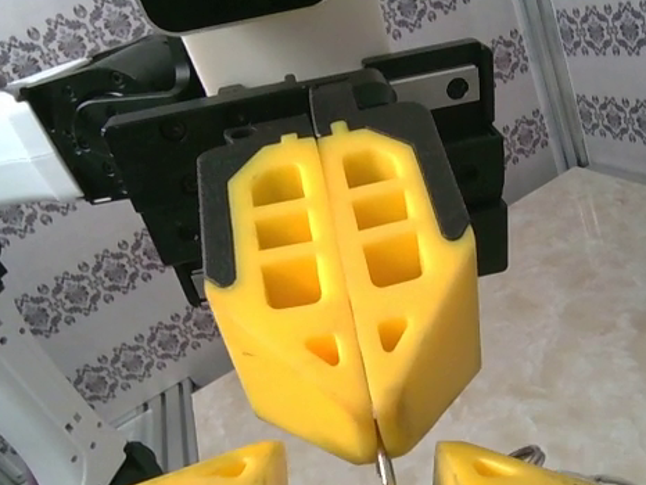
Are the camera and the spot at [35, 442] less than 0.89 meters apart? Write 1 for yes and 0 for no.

1

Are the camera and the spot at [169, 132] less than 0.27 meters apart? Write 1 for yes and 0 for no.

1

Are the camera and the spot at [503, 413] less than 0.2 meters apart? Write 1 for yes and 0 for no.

0

